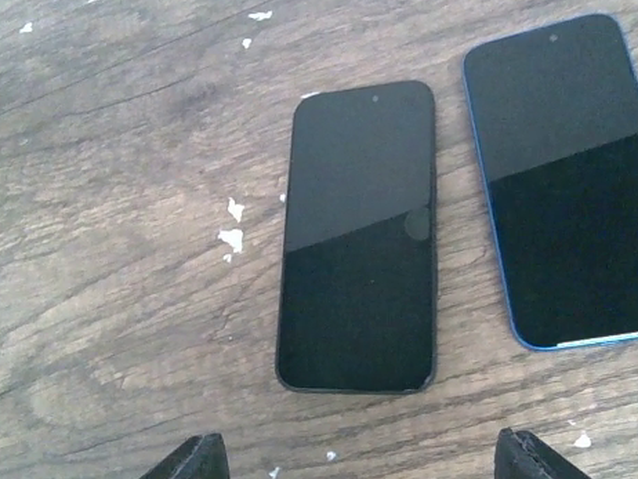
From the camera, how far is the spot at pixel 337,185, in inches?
10.1in
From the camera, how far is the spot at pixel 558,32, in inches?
9.6in
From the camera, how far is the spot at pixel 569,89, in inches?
9.2in
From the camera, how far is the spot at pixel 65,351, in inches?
11.4in
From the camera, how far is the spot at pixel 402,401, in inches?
8.7in
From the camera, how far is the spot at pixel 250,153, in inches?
11.5in
